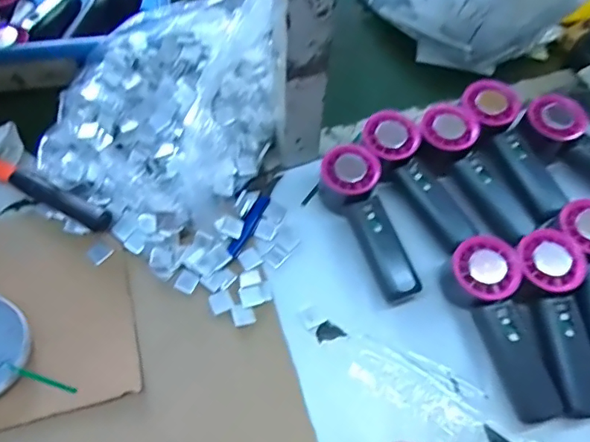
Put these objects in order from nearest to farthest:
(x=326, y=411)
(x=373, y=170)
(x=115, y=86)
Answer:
(x=326, y=411) → (x=373, y=170) → (x=115, y=86)

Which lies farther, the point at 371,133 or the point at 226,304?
the point at 371,133

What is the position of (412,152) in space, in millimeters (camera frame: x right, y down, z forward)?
(118, -69, 523)

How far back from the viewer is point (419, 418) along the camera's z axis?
0.44 m

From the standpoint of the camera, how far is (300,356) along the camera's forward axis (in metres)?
0.46

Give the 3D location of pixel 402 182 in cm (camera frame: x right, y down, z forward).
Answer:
(10.9, -3.9, 52.9)

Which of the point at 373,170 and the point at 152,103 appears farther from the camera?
the point at 152,103

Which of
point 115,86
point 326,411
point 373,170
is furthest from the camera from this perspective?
point 115,86

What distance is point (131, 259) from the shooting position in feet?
1.65

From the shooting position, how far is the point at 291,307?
0.48 m

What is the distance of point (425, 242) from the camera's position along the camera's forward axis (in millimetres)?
520

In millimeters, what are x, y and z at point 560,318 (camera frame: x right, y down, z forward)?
(228, 85, 453)

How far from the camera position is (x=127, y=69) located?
551 mm

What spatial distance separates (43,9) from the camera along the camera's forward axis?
0.63 meters

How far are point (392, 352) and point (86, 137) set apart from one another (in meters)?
0.39

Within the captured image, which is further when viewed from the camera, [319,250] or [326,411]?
[319,250]

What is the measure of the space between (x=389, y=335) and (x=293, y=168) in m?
0.20

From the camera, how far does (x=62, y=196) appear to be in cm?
50.1

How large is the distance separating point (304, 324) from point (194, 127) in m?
0.22

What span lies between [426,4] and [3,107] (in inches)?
20.53

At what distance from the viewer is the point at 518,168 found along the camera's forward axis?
0.54m

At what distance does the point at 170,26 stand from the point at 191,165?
0.17 meters

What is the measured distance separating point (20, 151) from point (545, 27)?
25.20 inches
